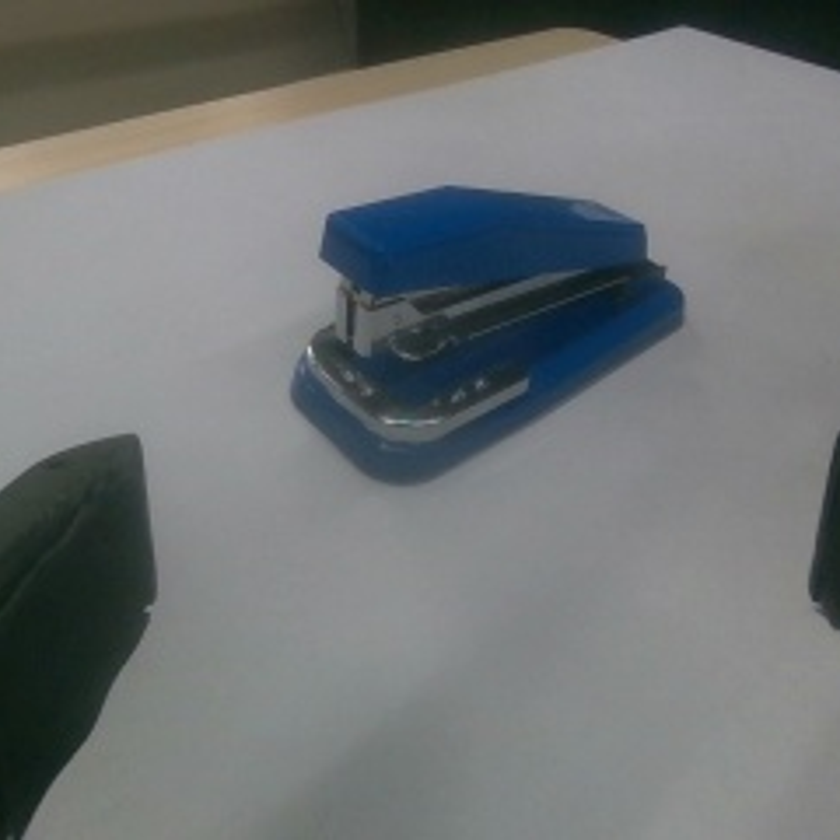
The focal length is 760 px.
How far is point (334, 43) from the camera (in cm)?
165.3
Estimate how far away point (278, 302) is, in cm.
26.3
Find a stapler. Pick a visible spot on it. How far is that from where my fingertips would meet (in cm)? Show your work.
Where the fingertips would meet: at (467, 470), depth ≈ 11.4 cm
Stapler: at (502, 295), depth ≈ 22.1 cm
Forward = object depth - fingertip depth = 22.1 - 11.4 = 10.7 cm
Right of the fingertips ≈ 1.9 cm
Down from the fingertips ≈ -4.4 cm
Total distance = sqrt(forward^2 + right^2 + down^2) = sqrt(10.7^2 + 1.9^2 + (-4.4)^2) = 11.7 cm
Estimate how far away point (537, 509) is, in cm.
19.7
